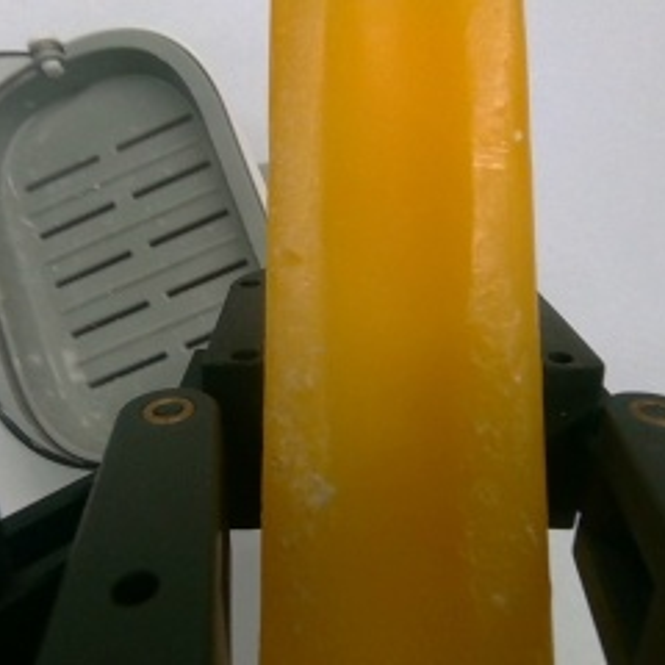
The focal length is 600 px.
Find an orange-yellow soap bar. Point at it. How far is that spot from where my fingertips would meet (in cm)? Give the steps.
Where the fingertips would meet: at (391, 343), depth ≈ 11.2 cm
Orange-yellow soap bar: at (397, 167), depth ≈ 7.6 cm
Ahead = object depth - fingertip depth = 7.6 - 11.2 = -3.6 cm
Right of the fingertips ≈ -0.2 cm
Down from the fingertips ≈ -2.3 cm
Straight-line distance = √(ahead² + right² + down²) = √((-3.6)² + (-0.2)² + (-2.3)²) = 4.3 cm
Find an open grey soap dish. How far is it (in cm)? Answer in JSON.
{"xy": [98, 236], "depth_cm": 17.8}
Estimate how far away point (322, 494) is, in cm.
7.2
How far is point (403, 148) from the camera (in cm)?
7.6
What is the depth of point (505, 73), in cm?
7.8
